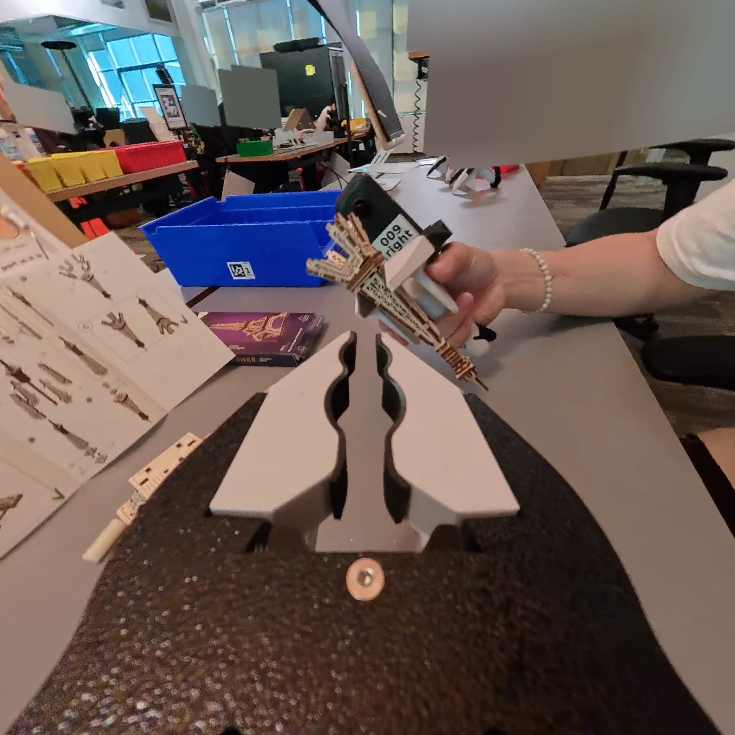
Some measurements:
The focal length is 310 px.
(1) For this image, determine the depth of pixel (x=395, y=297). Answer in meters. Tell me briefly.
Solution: Pixel (x=395, y=297) sits about 0.196 meters away.
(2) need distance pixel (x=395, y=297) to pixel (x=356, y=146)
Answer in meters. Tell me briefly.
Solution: Roughly 5.068 meters in a straight line.
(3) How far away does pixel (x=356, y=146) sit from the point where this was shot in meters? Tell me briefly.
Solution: Looks like 4.269 meters.
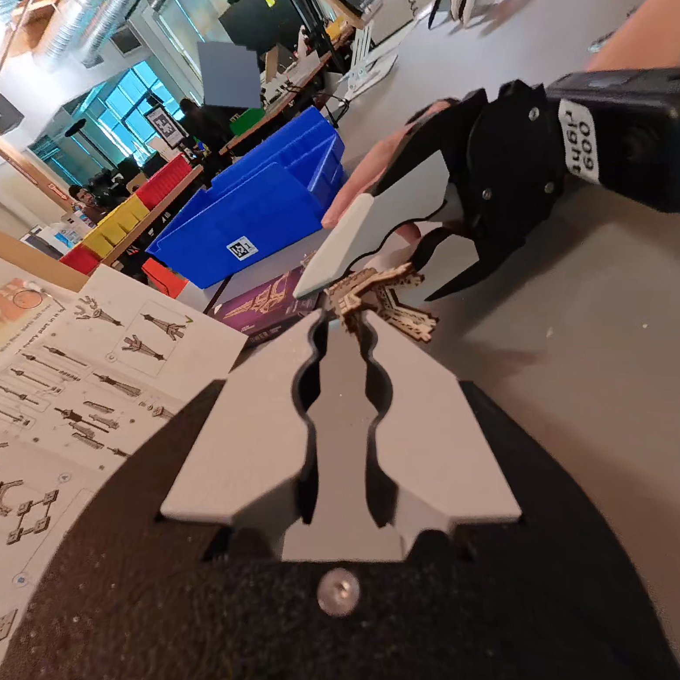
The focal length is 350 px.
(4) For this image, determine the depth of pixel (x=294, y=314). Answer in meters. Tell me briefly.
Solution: Pixel (x=294, y=314) sits about 0.339 meters away.
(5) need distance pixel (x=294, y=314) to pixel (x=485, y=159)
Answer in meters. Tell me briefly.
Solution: Roughly 0.207 meters in a straight line.
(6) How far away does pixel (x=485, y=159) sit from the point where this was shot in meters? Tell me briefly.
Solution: Looks like 0.182 meters.
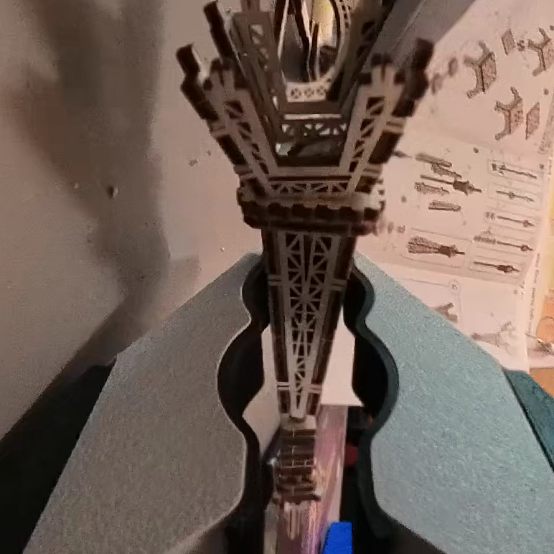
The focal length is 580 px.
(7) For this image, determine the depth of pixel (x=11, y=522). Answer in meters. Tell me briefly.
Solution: Pixel (x=11, y=522) sits about 0.070 meters away.
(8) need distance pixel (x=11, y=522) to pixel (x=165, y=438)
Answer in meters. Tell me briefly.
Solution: Roughly 0.021 meters in a straight line.
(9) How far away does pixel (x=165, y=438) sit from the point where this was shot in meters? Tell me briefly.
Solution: Looks like 0.080 meters.
